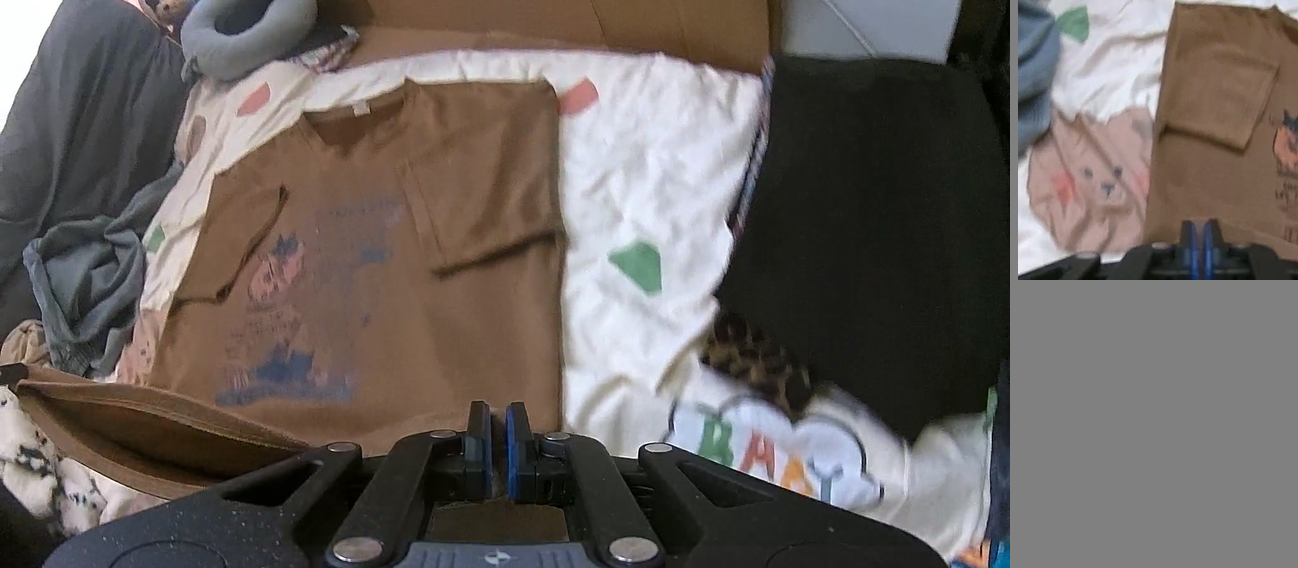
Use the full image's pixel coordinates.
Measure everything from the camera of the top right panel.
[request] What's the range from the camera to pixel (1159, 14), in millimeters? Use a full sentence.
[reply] Along the camera's viewing axis, pixel (1159, 14) is 522 millimeters out.
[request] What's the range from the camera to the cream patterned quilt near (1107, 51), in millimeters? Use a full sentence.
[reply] Along the camera's viewing axis, the cream patterned quilt near (1107, 51) is 461 millimeters out.
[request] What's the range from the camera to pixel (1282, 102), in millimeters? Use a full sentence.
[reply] Along the camera's viewing axis, pixel (1282, 102) is 486 millimeters out.
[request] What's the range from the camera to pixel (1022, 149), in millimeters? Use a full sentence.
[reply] Along the camera's viewing axis, pixel (1022, 149) is 369 millimeters out.
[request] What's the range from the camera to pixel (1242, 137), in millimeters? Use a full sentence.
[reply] Along the camera's viewing axis, pixel (1242, 137) is 440 millimeters out.
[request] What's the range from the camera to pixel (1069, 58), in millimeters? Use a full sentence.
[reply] Along the camera's viewing axis, pixel (1069, 58) is 445 millimeters out.
